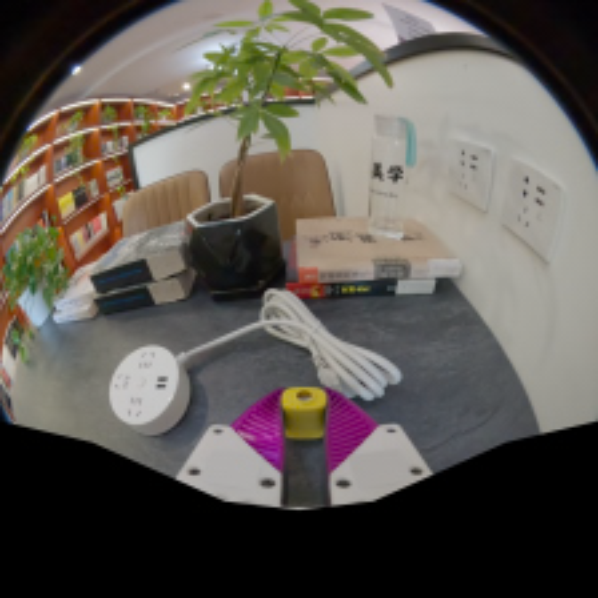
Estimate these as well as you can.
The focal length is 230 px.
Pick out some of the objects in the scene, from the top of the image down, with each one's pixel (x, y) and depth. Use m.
1. clear water bottle: [393, 150], 0.241 m
2. white wall socket: [471, 166], 0.201 m
3. brown chair: [300, 185], 0.791 m
4. brown chair: [166, 201], 0.706 m
5. book: [337, 249], 0.311 m
6. book: [164, 252], 0.283 m
7. book: [359, 286], 0.293 m
8. book: [172, 289], 0.314 m
9. white round power strip: [148, 388], 0.180 m

